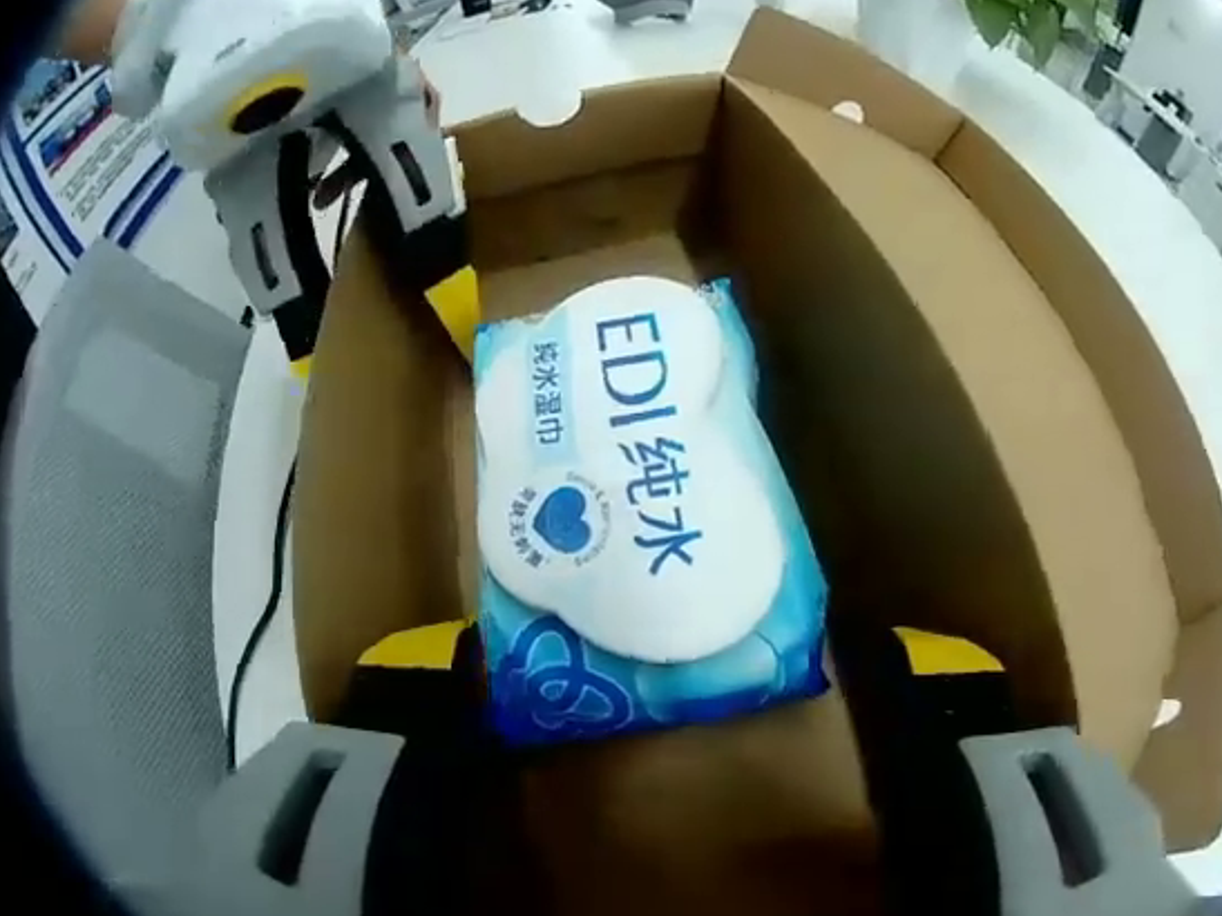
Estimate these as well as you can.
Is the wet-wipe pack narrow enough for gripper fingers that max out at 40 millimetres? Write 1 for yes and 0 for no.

0

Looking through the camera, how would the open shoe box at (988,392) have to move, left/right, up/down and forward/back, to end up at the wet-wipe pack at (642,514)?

80 millimetres left, 28 millimetres down, 17 millimetres forward.

